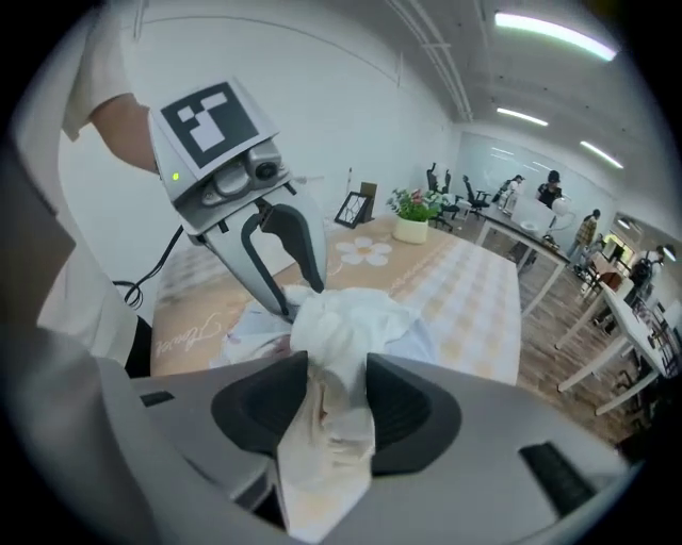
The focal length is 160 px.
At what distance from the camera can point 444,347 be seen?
22.6cm

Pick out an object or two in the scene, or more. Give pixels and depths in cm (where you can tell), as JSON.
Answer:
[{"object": "potted plant", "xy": [410, 218], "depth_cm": 49.4}, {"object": "laundry", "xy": [346, 319]}]

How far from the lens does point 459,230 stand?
7.844 ft

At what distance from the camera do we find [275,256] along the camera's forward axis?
0.377 metres

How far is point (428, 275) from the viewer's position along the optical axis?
382 millimetres

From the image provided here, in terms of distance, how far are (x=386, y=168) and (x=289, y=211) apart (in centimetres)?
216.9

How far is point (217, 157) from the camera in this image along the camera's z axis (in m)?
0.079

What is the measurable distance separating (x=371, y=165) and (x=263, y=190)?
1.916 meters

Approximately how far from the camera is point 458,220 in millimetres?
2762

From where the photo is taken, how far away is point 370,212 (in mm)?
652

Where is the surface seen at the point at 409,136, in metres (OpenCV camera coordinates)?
(0.986, -1.910, 1.804)

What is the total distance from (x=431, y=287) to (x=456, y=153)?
485.0cm

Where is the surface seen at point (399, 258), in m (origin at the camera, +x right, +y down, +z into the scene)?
(0.167, -0.034, 0.444)

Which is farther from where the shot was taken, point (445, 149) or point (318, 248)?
point (445, 149)

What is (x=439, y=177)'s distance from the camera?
2225 mm

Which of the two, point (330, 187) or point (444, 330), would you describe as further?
point (330, 187)

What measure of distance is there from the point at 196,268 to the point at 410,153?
2781 mm

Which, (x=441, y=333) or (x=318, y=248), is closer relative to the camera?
(x=318, y=248)
